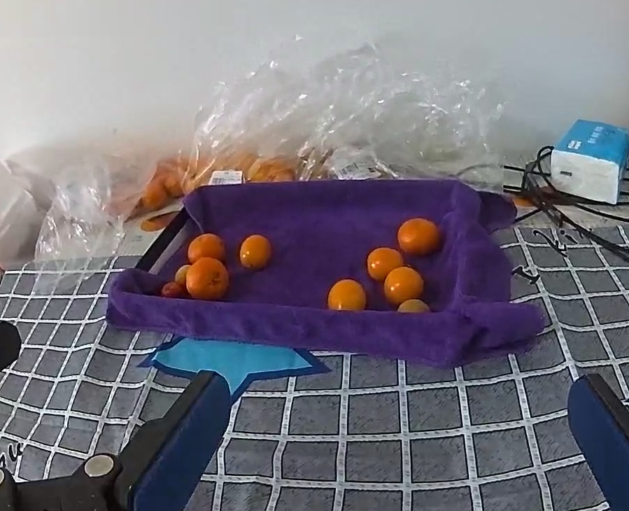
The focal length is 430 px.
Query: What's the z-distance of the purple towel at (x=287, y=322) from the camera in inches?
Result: 13.5
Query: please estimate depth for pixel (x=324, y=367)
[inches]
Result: 13.1
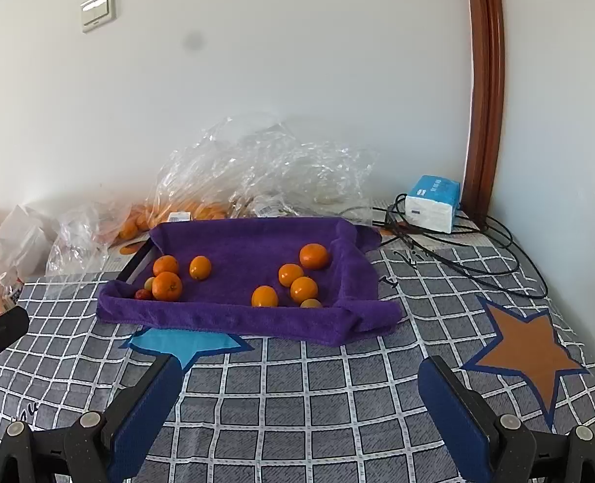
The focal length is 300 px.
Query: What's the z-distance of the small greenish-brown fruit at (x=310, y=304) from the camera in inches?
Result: 13.3
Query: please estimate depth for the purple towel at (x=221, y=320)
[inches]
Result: 13.0
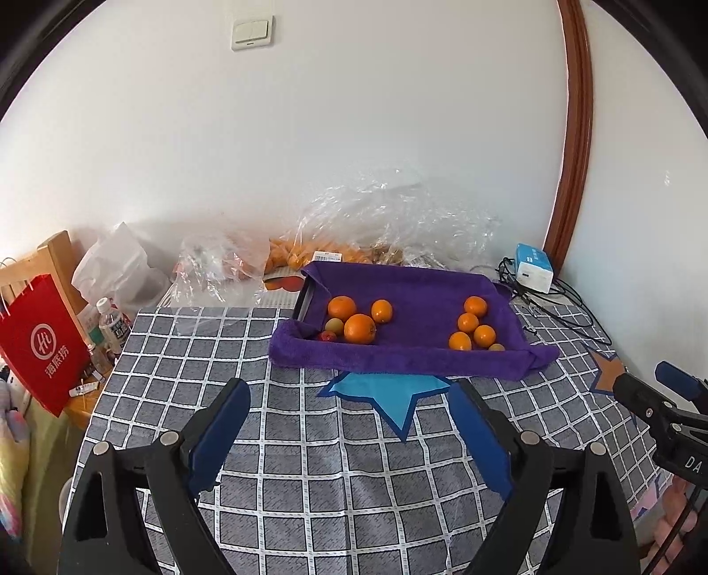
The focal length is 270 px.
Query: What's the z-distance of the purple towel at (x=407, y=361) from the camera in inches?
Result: 12.6
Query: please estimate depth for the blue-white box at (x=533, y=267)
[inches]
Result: 19.6
